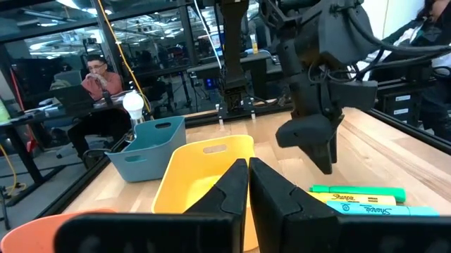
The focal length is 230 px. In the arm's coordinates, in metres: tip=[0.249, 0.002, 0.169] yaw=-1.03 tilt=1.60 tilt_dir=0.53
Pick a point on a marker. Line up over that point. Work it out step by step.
Marker: pixel (354, 190)
Where the gripper would land: below the picture
Error right in the picture ≈ 0.149 m
Error up in the picture ≈ 0.187 m
Picture right, in the arm's axes = (cos(yaw), sin(yaw)) = (cos(-1.03), sin(-1.03)) = (0.515, -0.857)
Picture up, in the arm's axes = (-sin(yaw), cos(yaw)) = (0.857, 0.515)
Move = error right × picture right + error up × picture up = 0.149 × (0.515, -0.857) + 0.187 × (0.857, 0.515) = (0.237, -0.031) m
Goal = tip + move = (0.249, 0.002) + (0.237, -0.031) = (0.486, -0.029) m
Length of the move = √(0.237² + (-0.031)²) = 0.239 m
Already lined up (within 0.02 m)? 0.239 ≥ 0.02, so no
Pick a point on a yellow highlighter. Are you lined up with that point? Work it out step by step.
Yellow highlighter: pixel (387, 200)
Where the gripper would land: below the picture
Error right in the picture ≈ 0.178 m
Error up in the picture ≈ 0.159 m
Picture right, in the arm's axes = (cos(yaw), sin(yaw)) = (cos(-1.03), sin(-1.03)) = (0.515, -0.857)
Picture up, in the arm's axes = (-sin(yaw), cos(yaw)) = (0.857, 0.515)
Move = error right × picture right + error up × picture up = 0.178 × (0.515, -0.857) + 0.159 × (0.857, 0.515) = (0.228, -0.071) m
Goal = tip + move = (0.249, 0.002) + (0.228, -0.071) = (0.477, -0.069) m
Length of the move = √(0.228² + (-0.071)²) = 0.239 m
Lined up (within 0.02 m)? 0.239 ≥ 0.02, so no
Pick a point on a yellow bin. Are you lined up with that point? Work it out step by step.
Yellow bin: pixel (202, 159)
Where the gripper would land: below the picture
Error right in the picture ≈ -0.082 m
Error up in the picture ≈ 0.301 m
Picture right, in the arm's axes = (cos(yaw), sin(yaw)) = (cos(-1.03), sin(-1.03)) = (0.515, -0.857)
Picture up, in the arm's axes = (-sin(yaw), cos(yaw)) = (0.857, 0.515)
Move = error right × picture right + error up × picture up = -0.082 × (0.515, -0.857) + 0.301 × (0.857, 0.515) = (0.216, 0.225) m
Goal = tip + move = (0.249, 0.002) + (0.216, 0.225) = (0.465, 0.227) m
Length of the move = √(0.216² + 0.225²) = 0.312 m
Lined up (within 0.02 m)? 0.312 ≥ 0.02, so no
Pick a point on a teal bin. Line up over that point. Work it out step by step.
Teal bin: pixel (141, 161)
Where the gripper would land: below the picture
Error right in the picture ≈ -0.208 m
Error up in the picture ≈ 0.320 m
Picture right, in the arm's axes = (cos(yaw), sin(yaw)) = (cos(-1.03), sin(-1.03)) = (0.515, -0.857)
Picture up, in the arm's axes = (-sin(yaw), cos(yaw)) = (0.857, 0.515)
Move = error right × picture right + error up × picture up = -0.208 × (0.515, -0.857) + 0.320 × (0.857, 0.515) = (0.167, 0.343) m
Goal = tip + move = (0.249, 0.002) + (0.167, 0.343) = (0.416, 0.345) m
Length of the move = √(0.167² + 0.343²) = 0.381 m
Already lined up (within 0.02 m)? 0.381 ≥ 0.02, so no
